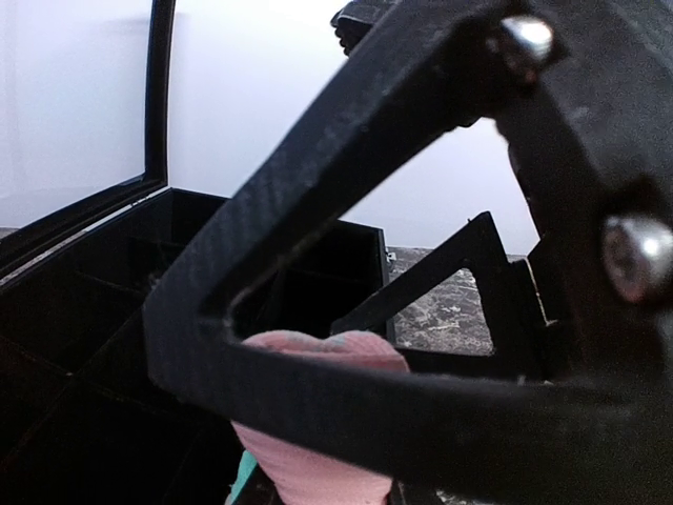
1. Estimate depth: the spot at pixel (x=509, y=167). (Unit: centimeters)
57.3 cm
2. The spot at pixel (x=301, y=81) — depth in centimeters?
42.7 cm
3. How far away does the spot at pixel (x=423, y=180) sit from the point where this was shot in centimeters?
54.0 cm
4. How far back from the lens is the spot at pixel (x=48, y=179) in centimeters?
37.0 cm
5. Any idea how far the spot at pixel (x=241, y=20) is from the spot at pixel (x=48, y=179) in centimeters?
32.0 cm
